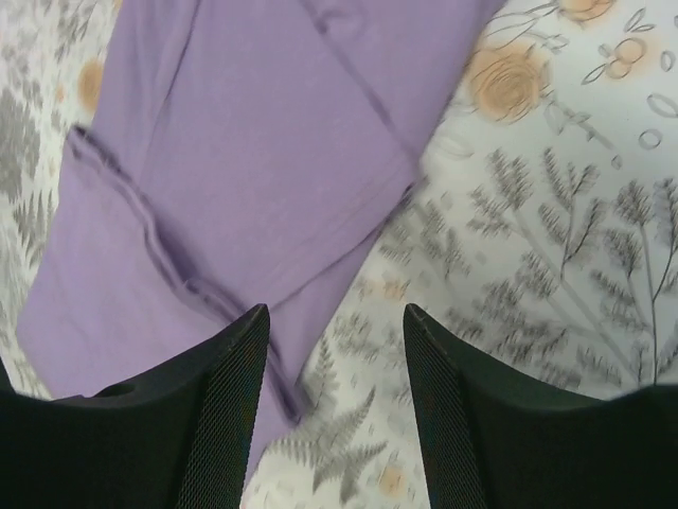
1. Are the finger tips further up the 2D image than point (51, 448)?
yes
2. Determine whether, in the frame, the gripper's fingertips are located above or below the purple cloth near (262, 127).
below
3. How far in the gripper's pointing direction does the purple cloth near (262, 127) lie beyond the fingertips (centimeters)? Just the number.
12.8
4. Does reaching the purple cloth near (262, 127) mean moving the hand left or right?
left
